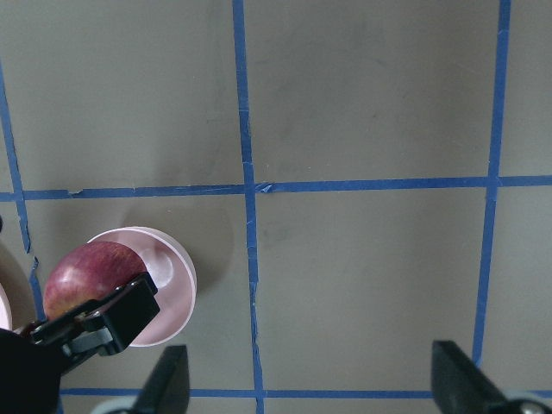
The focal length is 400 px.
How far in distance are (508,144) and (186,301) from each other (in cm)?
35.2

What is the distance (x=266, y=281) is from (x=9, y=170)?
11.34 inches

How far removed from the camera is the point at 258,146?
0.387 metres

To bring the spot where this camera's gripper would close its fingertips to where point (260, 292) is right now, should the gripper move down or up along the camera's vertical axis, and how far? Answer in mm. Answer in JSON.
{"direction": "down", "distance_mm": 31}

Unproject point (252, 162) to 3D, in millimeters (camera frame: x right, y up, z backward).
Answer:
(-24, 45, -391)

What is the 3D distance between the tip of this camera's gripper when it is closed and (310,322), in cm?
27.4

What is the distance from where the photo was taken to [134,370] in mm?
455

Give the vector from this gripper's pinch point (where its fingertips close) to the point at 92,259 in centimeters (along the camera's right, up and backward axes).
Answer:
(-16.2, 1.6, -16.5)

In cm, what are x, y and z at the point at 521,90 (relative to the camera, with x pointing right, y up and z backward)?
(22.0, 10.6, -36.0)

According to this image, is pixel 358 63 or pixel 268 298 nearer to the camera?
pixel 358 63

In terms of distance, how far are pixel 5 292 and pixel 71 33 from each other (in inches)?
11.35

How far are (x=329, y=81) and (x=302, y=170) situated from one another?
0.086 metres

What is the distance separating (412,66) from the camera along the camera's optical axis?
36.1 cm

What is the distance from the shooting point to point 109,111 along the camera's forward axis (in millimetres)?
389

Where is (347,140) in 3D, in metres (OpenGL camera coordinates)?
(0.066, 0.065, -0.380)

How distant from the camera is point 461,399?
0.122 meters

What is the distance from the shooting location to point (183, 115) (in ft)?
1.262

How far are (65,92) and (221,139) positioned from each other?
15.8 centimetres

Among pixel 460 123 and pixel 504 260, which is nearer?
pixel 460 123

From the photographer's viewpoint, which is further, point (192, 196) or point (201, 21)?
point (192, 196)

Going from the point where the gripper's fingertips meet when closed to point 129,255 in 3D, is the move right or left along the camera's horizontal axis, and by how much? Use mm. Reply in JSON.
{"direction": "left", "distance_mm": 140}

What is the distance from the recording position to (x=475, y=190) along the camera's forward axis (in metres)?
0.383

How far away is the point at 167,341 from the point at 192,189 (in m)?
0.176

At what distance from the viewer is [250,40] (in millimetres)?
365

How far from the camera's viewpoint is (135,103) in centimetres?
38.5
